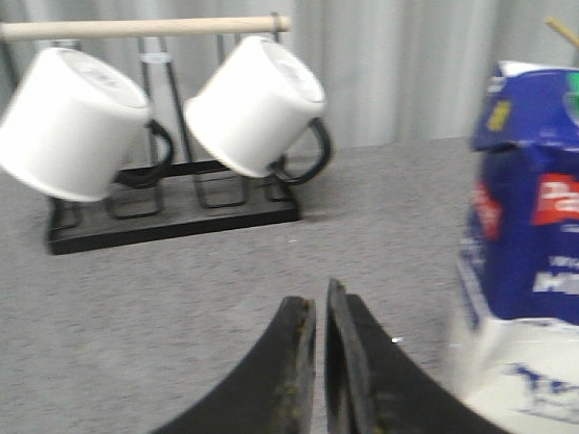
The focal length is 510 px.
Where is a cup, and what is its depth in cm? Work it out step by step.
Position in the image: (262, 98)
Edge pixels: (216, 72), (322, 169)
Size in pixels = √((322 - 216)² + (169 - 72)²) = 144 px
True size ≈ 11.9 cm
Distance = focal length · true size / size in pixels = 510 · 11.9 / 144 = 42.1 cm
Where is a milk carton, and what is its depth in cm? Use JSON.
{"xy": [551, 327], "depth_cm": 20.8}
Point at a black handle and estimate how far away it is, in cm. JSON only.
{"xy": [275, 167], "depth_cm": 45.5}
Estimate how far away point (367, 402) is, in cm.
7.3
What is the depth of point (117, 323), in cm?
37.3
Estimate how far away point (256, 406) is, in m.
0.07
